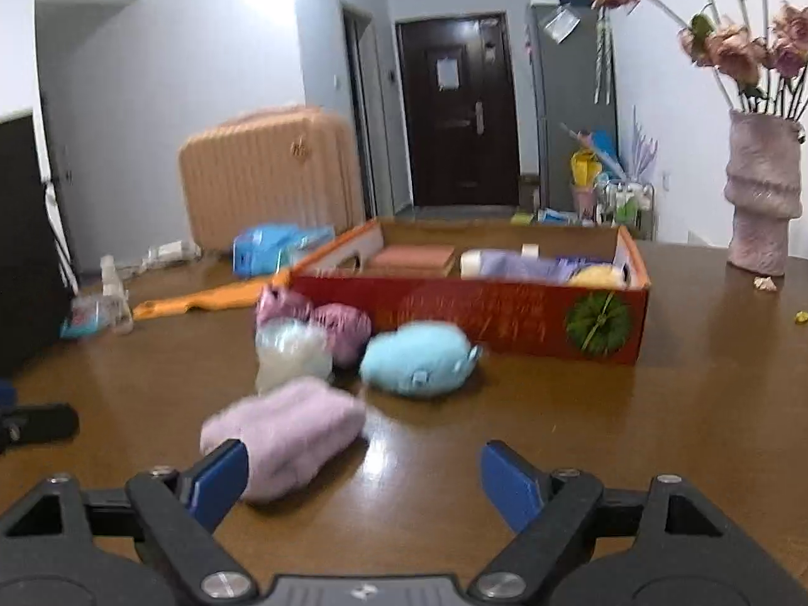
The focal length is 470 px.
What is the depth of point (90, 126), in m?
3.318
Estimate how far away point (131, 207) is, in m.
3.516
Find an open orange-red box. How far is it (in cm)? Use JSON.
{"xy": [491, 312], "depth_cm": 38.0}
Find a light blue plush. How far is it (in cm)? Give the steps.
Pixel: (415, 357)
Edges: (365, 352), (476, 365)
Size in pixels = √((476 − 365)² + (365 − 352)²) = 112 px
Actual size ≈ 8.7 cm
Depth = focal length × actual size / size in pixels = 470 × 8.7 / 112 = 36.5 cm
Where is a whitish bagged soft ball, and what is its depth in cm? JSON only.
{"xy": [293, 353], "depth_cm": 34.0}
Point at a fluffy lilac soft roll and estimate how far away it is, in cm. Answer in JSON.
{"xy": [290, 435], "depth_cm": 26.6}
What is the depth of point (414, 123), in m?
4.602
